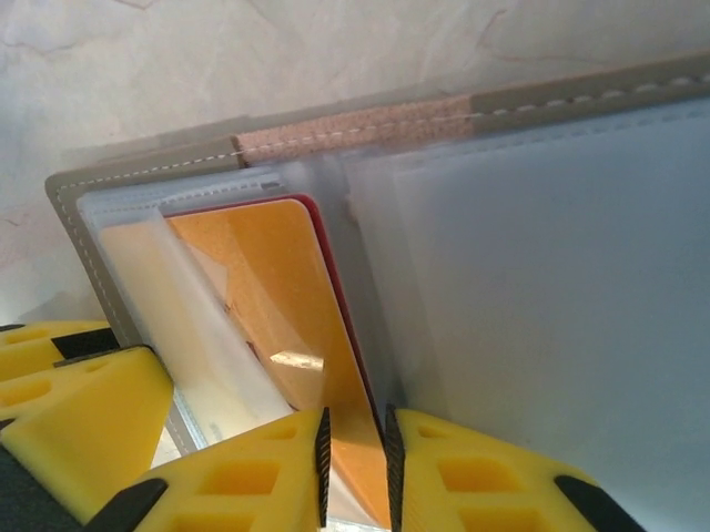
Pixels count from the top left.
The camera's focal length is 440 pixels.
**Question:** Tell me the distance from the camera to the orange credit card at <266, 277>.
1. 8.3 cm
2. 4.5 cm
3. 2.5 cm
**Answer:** 1.

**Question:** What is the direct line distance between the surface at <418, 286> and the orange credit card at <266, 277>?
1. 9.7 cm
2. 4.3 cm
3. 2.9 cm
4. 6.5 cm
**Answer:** 3.

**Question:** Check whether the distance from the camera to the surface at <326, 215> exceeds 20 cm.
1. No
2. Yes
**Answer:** 1.

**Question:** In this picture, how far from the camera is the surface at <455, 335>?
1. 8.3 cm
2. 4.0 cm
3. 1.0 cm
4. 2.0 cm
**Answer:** 1.

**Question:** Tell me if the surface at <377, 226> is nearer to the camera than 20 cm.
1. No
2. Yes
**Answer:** 2.

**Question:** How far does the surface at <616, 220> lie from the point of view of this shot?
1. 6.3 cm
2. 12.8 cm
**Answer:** 1.

